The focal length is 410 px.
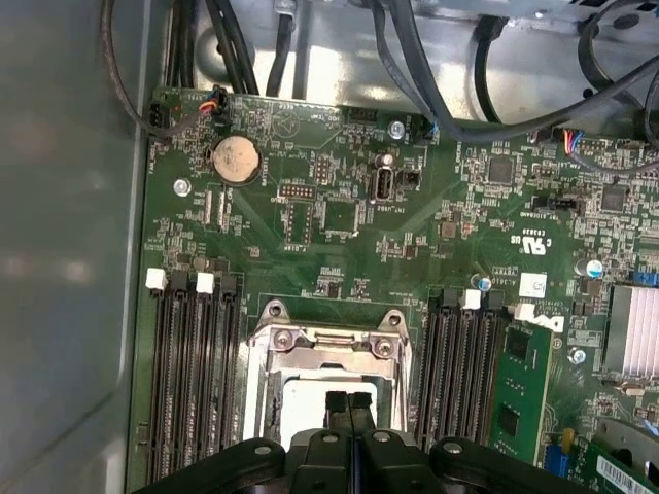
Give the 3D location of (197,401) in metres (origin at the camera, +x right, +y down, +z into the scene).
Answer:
(-0.060, 0.069, 0.187)

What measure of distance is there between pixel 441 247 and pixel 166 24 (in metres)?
0.17

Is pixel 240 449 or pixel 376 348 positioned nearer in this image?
pixel 240 449

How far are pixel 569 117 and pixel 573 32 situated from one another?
0.06m

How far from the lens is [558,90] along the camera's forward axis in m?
0.21

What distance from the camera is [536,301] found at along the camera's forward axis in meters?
0.20

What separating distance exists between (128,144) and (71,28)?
0.05m

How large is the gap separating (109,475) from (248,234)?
0.12 metres

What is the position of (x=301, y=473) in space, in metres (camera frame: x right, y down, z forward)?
(-0.006, 0.050, 0.092)

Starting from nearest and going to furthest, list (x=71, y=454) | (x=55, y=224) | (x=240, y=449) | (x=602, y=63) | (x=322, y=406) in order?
(x=240, y=449) → (x=55, y=224) → (x=71, y=454) → (x=322, y=406) → (x=602, y=63)

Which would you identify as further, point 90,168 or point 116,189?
point 116,189

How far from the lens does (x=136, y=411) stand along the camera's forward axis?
0.19 metres

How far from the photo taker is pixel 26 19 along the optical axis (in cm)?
10.5

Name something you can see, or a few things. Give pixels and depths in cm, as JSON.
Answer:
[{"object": "lowered cpu cover", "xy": [326, 342], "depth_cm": 18.5}]

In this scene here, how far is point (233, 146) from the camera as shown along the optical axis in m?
0.18

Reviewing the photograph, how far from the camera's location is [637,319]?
188mm

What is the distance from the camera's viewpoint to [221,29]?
18.8cm

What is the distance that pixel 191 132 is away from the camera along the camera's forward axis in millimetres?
183
